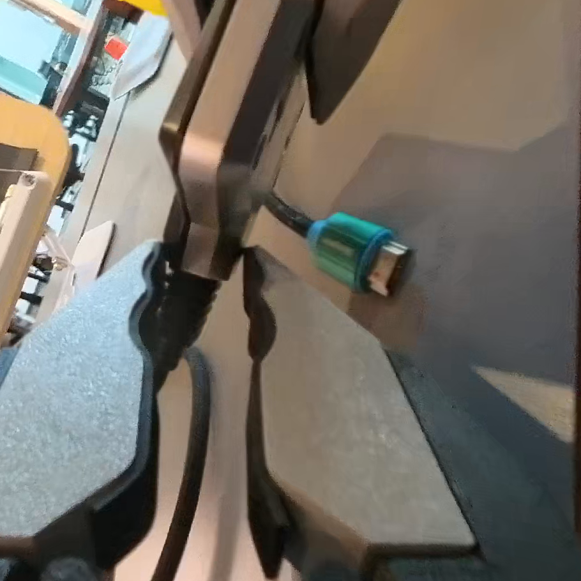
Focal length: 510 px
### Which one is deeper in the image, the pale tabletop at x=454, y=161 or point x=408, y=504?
pale tabletop at x=454, y=161

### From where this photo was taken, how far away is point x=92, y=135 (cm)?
461.8

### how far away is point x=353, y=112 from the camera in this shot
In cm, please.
20.5

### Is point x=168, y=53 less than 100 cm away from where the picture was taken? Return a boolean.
true

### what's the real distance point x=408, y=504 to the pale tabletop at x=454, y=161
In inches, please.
4.2

